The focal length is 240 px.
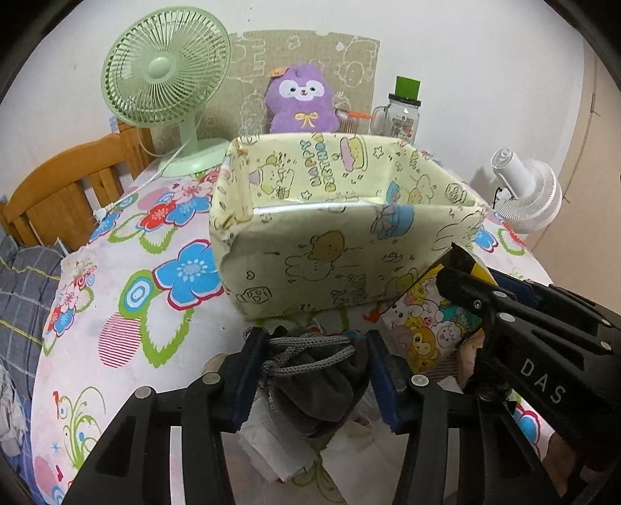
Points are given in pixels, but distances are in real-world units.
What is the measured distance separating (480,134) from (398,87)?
0.429 metres

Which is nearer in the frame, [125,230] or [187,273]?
[187,273]

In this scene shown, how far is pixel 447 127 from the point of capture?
0.536m

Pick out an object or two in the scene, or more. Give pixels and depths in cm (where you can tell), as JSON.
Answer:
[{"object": "floral tablecloth", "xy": [128, 310], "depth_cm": 17.9}, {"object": "grey drawstring pouch", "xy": [314, 384], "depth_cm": 9.5}, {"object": "glass jar", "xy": [400, 112]}, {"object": "purple plush", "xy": [303, 101], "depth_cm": 37.4}, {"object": "green desk fan", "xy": [167, 77]}, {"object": "white fan", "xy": [523, 191]}]

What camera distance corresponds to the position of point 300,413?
0.098m

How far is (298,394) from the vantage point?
96 millimetres

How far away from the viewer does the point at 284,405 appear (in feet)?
0.329

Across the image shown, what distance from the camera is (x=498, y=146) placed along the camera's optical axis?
1.894 feet

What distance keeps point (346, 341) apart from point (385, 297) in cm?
10.0

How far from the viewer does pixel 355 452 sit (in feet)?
0.320

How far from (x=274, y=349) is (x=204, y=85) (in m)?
0.386

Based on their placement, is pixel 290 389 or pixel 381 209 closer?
pixel 290 389

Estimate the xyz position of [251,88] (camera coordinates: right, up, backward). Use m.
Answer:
(-0.142, 0.419, -0.415)

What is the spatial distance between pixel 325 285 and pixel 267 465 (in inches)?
5.11

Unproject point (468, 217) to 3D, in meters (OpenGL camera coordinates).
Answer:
(0.111, 0.039, -0.142)

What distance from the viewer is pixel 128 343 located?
0.158 meters

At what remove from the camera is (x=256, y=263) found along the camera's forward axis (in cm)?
13.1

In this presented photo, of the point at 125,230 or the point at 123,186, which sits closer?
the point at 125,230
